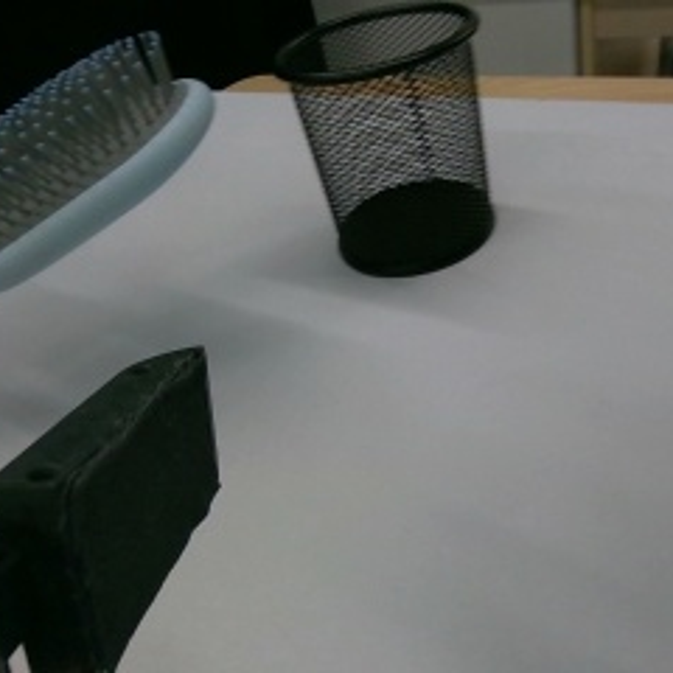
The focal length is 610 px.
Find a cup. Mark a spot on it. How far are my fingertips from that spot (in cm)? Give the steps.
Where the fingertips would meet: at (464, 382), depth ≈ 11.2 cm
Cup: at (396, 133), depth ≈ 24.7 cm
Ahead = object depth - fingertip depth = 24.7 - 11.2 = 13.5 cm
Right of the fingertips ≈ -1.6 cm
Down from the fingertips ≈ -9.1 cm
Total distance = sqrt(ahead^2 + right^2 + down^2) = sqrt(13.5^2 + (-1.6)^2 + (-9.1)^2) = 16.4 cm
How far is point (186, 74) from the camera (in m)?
1.469
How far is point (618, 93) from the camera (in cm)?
44.6
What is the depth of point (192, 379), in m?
0.087
